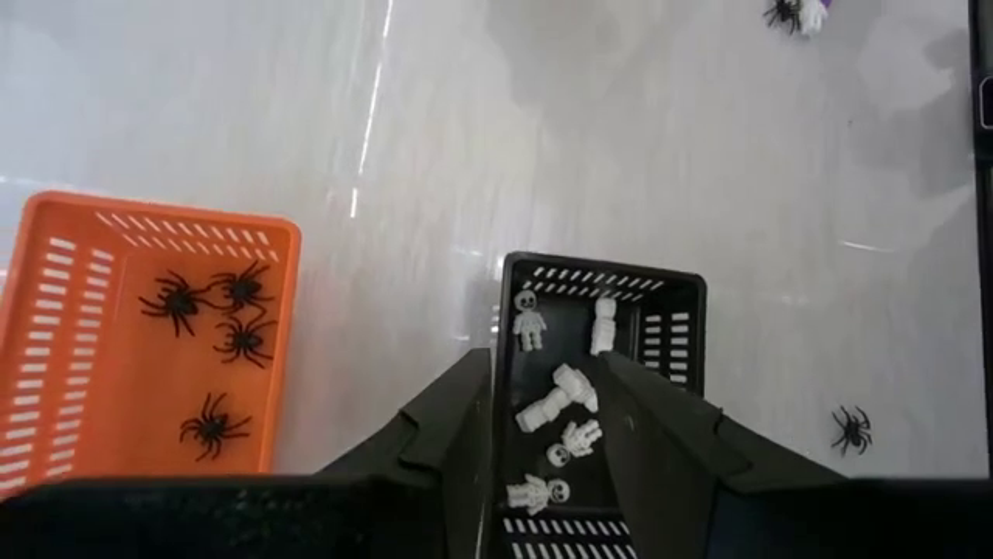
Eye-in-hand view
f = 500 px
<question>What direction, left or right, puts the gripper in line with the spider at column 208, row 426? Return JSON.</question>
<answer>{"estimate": "left"}</answer>
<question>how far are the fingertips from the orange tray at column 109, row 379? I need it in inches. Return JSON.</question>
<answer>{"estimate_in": 10.1}</answer>
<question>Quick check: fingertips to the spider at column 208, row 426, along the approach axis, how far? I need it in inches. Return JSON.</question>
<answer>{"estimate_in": 4.9}</answer>
